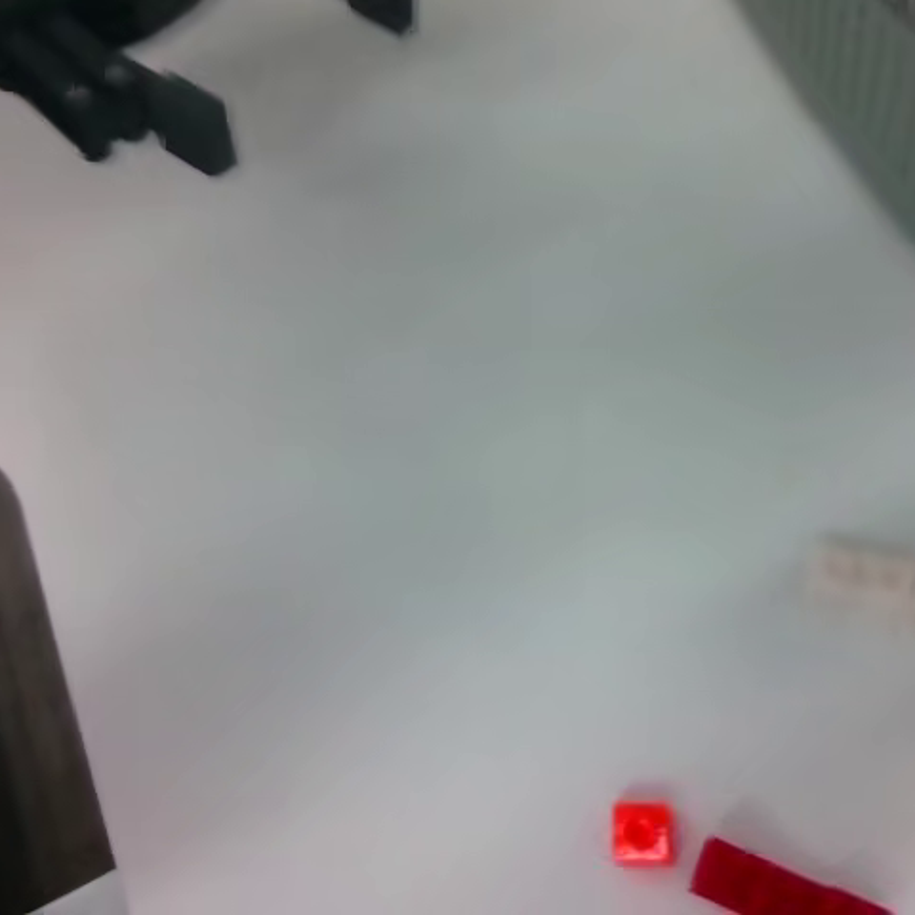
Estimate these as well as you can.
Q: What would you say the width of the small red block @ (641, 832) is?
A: 18 millimeters
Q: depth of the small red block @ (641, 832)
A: 328 millimeters
